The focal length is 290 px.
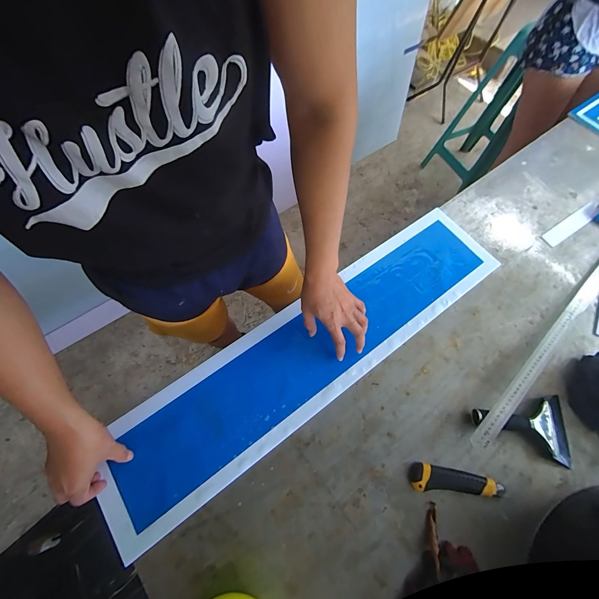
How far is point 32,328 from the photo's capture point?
0.361 meters

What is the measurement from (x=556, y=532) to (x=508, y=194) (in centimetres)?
73.3

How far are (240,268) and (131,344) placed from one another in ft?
3.333

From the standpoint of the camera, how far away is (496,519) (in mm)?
474

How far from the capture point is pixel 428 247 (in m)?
0.673

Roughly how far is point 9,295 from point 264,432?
406 millimetres

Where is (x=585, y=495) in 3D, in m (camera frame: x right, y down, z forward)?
(0.494, 0.339, 0.499)

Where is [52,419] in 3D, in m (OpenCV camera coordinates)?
(-0.315, 0.153, 0.365)

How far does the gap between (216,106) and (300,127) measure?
6.05 inches

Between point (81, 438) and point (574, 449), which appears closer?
point (81, 438)

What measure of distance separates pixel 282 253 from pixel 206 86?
0.431 meters

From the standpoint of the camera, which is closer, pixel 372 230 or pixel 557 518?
pixel 557 518

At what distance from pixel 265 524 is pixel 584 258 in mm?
884

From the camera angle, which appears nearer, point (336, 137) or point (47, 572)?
point (336, 137)

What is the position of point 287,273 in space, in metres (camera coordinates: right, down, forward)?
(-0.031, -0.064, 0.701)

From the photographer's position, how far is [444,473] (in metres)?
0.493

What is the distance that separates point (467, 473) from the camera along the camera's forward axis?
1.620ft

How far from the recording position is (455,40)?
1959 mm

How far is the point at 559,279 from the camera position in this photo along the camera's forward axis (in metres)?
0.663

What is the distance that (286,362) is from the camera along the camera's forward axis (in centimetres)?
55.8

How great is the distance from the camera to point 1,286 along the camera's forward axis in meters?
0.334

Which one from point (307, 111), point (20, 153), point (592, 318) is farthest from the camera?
point (592, 318)

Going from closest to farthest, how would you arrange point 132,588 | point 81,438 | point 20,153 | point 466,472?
point 20,153, point 81,438, point 466,472, point 132,588
